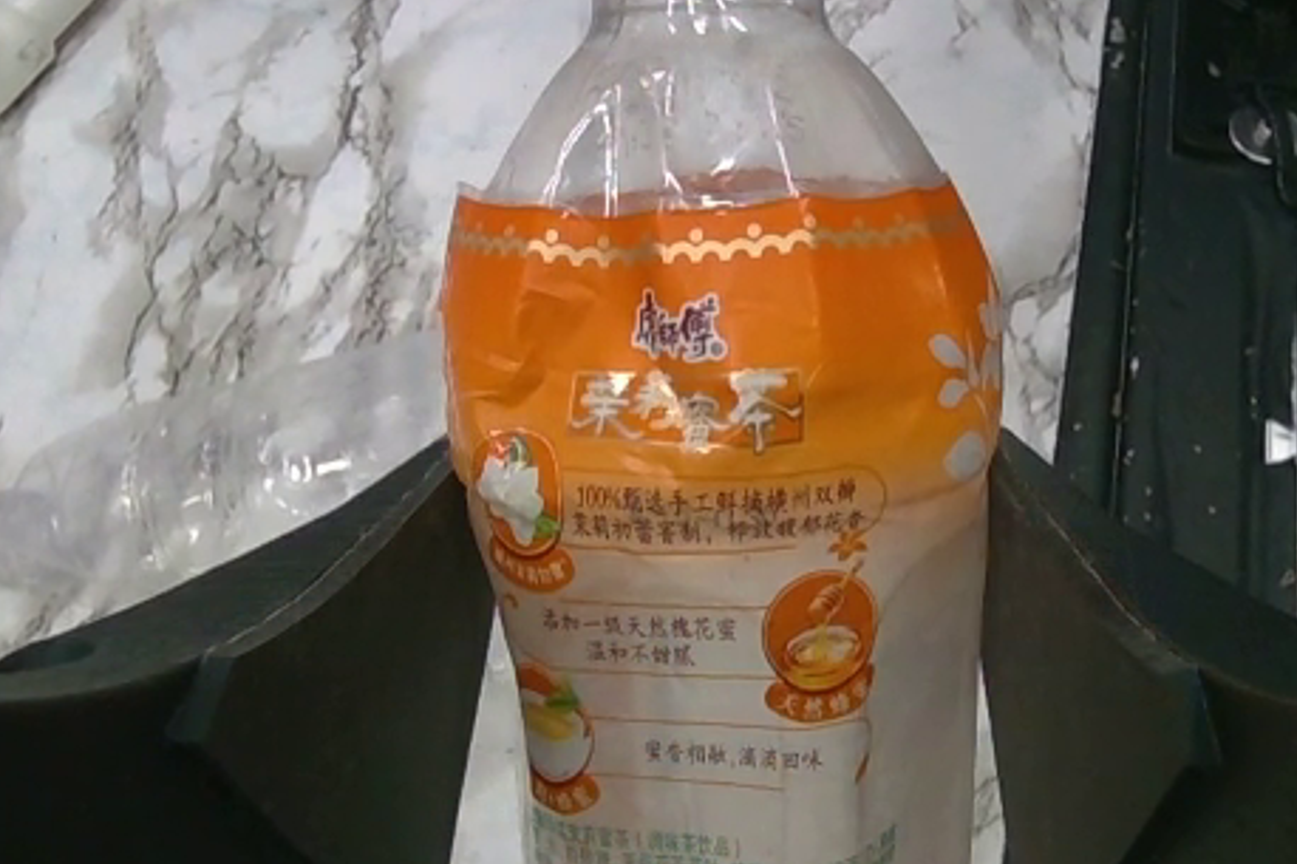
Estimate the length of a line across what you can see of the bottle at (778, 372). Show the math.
Physical size ≈ 5.7 cm
Edge pixels: (451, 372), (998, 372)
Size in the image = 998 − 451 = 547 px
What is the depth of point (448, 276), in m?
0.12
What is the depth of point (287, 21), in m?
0.50
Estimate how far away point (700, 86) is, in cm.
11.0
